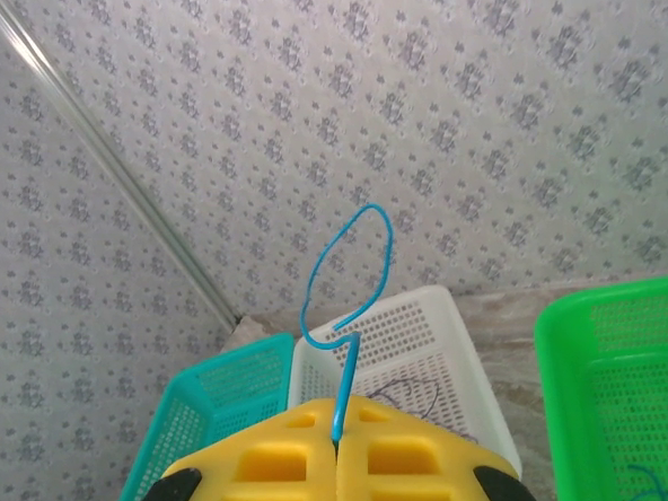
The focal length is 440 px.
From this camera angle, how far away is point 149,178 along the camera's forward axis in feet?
3.083

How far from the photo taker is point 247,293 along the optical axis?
1068 millimetres

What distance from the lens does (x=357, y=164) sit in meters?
0.736

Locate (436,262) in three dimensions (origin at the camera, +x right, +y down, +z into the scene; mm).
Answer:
(186, 21, 803)

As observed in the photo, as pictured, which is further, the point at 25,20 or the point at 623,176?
the point at 25,20

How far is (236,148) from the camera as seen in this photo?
31.74 inches

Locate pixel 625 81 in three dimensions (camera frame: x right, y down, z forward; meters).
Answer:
(0.353, -0.205, 0.531)

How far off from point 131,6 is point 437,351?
742mm

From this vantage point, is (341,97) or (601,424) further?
(341,97)

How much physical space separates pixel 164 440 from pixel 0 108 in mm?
648

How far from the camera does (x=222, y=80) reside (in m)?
0.730

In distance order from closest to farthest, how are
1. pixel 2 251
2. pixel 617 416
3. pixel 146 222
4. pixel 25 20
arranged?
1. pixel 617 416
2. pixel 2 251
3. pixel 25 20
4. pixel 146 222

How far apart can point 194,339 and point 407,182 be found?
642 millimetres

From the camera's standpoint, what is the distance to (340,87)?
26.17 inches

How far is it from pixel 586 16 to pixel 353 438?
60.0 centimetres

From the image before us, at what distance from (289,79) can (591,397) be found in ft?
1.998

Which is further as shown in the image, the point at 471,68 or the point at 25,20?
the point at 25,20

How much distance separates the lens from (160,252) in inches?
39.49

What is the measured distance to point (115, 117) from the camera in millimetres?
865

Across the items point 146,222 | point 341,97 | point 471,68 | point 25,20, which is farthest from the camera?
point 146,222

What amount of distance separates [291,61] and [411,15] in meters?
0.192

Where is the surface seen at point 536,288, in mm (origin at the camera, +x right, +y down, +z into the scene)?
(344, 64, 747)

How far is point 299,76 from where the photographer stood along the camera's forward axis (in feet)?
2.219
